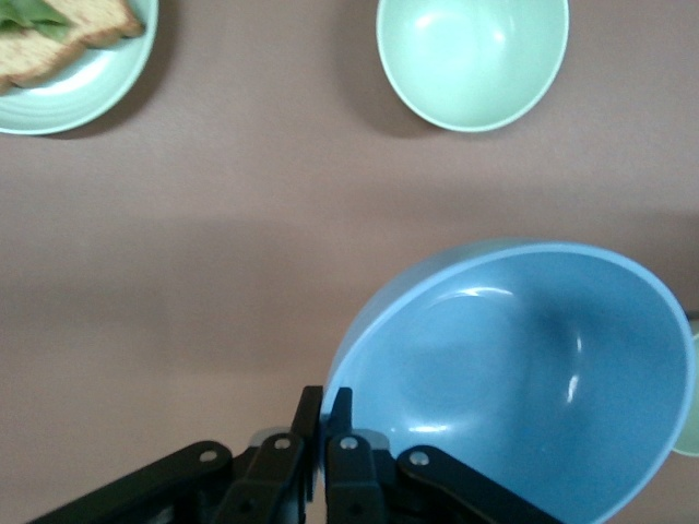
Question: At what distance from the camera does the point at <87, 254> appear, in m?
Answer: 0.35 metres.

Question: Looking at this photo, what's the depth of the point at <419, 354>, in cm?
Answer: About 18 centimetres from the camera.

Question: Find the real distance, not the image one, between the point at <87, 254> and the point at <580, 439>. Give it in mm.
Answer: That's roughly 372 millimetres.

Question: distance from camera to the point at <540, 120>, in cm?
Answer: The camera is 36 centimetres from the point at <540, 120>.

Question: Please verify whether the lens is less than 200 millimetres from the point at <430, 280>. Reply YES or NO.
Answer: YES

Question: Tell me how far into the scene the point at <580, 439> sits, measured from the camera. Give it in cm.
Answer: 18 centimetres from the camera.

